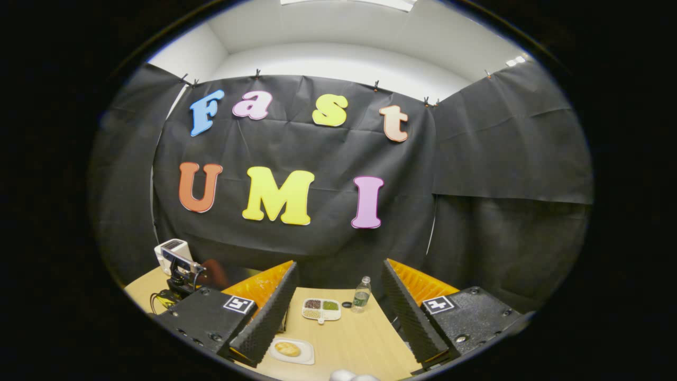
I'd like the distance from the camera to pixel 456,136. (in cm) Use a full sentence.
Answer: The depth of pixel 456,136 is 76.6 cm.
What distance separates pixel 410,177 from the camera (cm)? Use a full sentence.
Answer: Judging by eye, pixel 410,177 is 93.1 cm from the camera.
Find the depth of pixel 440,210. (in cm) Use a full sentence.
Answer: The camera sees pixel 440,210 at a depth of 86.5 cm.
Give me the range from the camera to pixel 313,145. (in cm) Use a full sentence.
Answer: The photo places pixel 313,145 at a depth of 84.7 cm.
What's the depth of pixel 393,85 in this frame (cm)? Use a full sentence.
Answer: The camera sees pixel 393,85 at a depth of 99.6 cm.
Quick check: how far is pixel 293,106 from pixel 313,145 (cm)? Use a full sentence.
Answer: The estimated distance from pixel 313,145 to pixel 293,106 is 32.1 cm.
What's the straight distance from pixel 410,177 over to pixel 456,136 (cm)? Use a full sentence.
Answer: As the crow flies, pixel 410,177 to pixel 456,136 is 42.0 cm.
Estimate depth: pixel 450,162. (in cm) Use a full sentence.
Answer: From the lens, pixel 450,162 is about 80.6 cm away.
